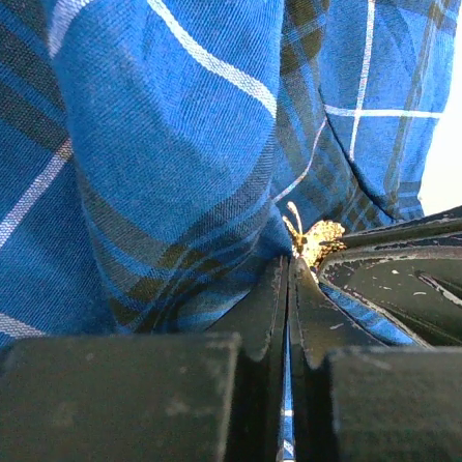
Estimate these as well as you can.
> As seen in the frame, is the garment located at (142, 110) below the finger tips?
No
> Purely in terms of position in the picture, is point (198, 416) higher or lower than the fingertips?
Lower
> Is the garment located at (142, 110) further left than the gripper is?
Yes
